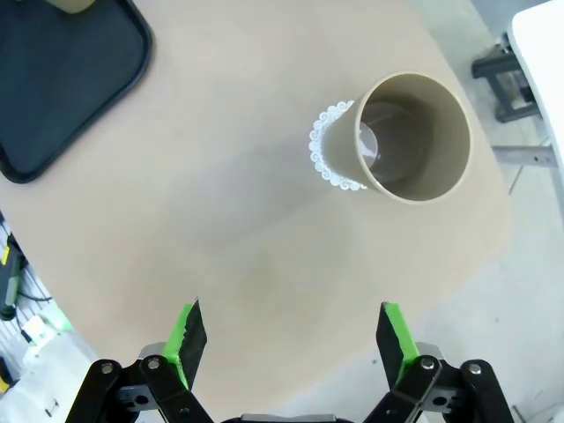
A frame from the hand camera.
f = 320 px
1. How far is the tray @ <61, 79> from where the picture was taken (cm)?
approx. 29.1 centimetres
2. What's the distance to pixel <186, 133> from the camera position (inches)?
approx. 12.7 inches
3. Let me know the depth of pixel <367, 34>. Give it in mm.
approx. 315 millimetres
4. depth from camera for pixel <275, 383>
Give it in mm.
approx. 388 millimetres
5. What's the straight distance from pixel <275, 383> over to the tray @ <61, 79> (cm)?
approx. 47.4 centimetres
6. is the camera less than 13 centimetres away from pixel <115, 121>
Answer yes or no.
no
